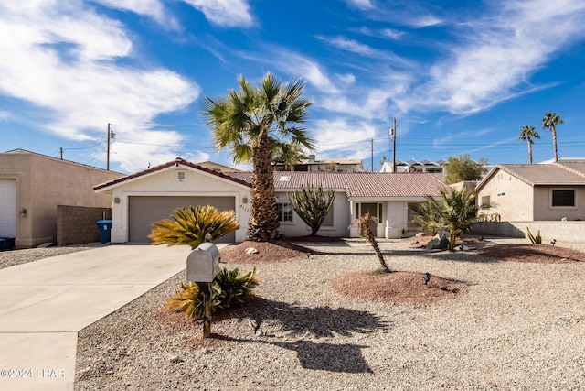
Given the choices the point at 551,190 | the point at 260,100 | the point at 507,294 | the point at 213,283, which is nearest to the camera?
the point at 213,283

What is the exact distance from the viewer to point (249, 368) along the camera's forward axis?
3.87 metres

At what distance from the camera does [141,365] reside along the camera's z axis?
13.0 ft

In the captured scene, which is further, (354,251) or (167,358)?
(354,251)

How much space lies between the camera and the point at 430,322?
206 inches

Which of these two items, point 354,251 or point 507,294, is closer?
point 507,294

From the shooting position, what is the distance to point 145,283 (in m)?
7.84

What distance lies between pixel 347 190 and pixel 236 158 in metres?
7.95

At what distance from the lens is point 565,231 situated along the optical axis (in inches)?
622

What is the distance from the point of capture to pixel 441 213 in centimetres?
1212

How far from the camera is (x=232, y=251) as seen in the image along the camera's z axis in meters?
11.7

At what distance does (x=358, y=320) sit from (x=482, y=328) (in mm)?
1794

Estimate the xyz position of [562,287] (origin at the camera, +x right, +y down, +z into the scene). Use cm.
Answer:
(575, 195, 714)

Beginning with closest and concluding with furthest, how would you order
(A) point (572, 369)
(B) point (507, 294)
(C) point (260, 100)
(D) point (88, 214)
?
1. (A) point (572, 369)
2. (B) point (507, 294)
3. (C) point (260, 100)
4. (D) point (88, 214)

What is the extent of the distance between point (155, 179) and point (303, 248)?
8.70 m

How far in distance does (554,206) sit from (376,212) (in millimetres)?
11885

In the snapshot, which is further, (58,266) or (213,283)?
(58,266)

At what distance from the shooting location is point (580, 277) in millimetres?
7875

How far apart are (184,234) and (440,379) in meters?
4.04

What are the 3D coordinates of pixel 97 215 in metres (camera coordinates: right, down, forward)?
(-10.35, 1.07, 17.78)

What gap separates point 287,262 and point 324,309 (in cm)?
467

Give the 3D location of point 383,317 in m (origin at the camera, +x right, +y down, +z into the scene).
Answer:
(1.49, 1.99, 5.50)

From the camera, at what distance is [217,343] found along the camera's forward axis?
4484mm
